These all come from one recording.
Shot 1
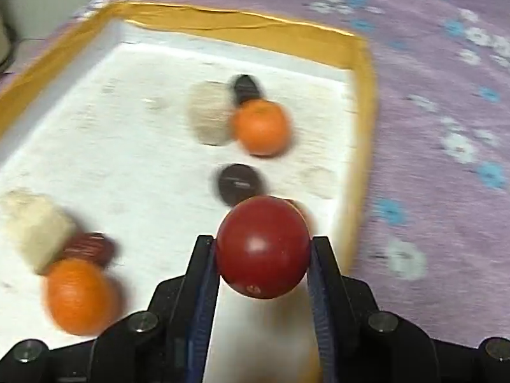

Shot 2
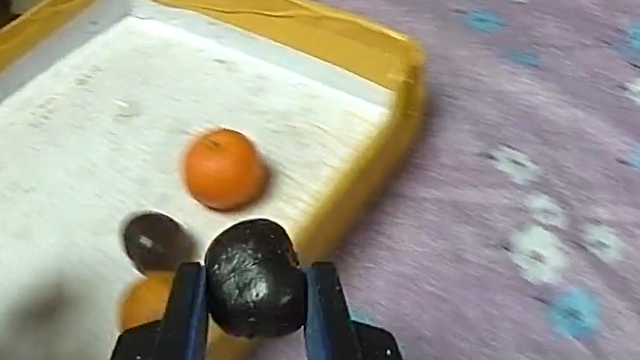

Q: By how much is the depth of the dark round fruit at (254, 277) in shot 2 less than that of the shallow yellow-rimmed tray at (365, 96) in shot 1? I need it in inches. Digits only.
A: 4.6
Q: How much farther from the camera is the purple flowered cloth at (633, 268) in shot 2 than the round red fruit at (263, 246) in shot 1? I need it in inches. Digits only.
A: 3.3
